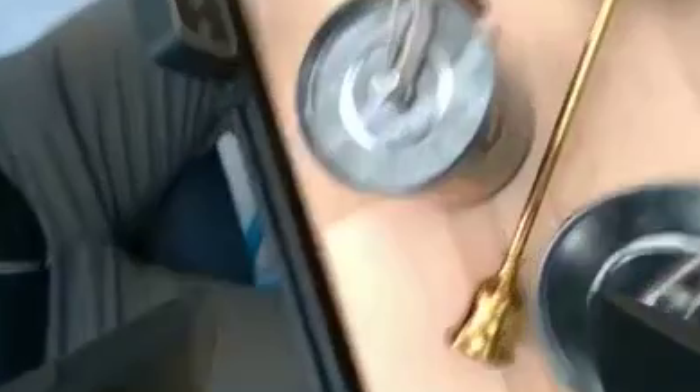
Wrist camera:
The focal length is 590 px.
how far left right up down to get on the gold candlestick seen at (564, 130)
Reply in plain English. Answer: In the plane at right angles to the fingers, the tool must move to align with the gold candlestick seen at (564, 130) by 0.076 meters right and 0.004 meters up.
